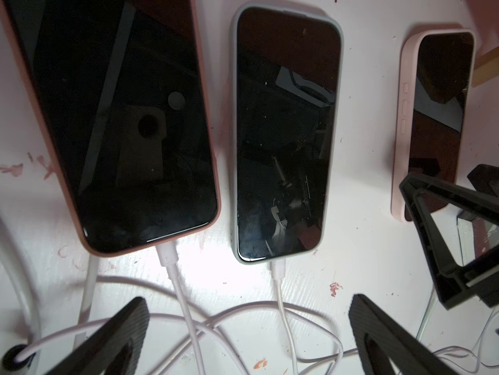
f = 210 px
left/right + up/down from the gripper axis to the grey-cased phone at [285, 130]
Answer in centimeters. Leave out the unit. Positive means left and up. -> (-2.4, 5.6)
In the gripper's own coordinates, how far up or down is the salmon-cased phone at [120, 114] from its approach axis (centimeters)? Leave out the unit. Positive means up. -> 7.1
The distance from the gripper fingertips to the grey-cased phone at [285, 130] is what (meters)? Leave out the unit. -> 0.099
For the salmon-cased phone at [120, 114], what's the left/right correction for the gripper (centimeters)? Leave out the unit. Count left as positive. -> 6.2
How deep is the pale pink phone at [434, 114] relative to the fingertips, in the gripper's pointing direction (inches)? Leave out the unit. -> 5.0
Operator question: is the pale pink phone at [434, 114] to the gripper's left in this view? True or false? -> False
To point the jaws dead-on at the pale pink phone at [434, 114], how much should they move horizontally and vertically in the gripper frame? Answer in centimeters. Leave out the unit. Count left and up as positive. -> (-16.3, 5.8)
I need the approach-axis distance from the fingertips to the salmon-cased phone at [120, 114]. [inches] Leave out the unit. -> 1.7
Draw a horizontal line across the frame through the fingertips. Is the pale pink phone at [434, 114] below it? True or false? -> False
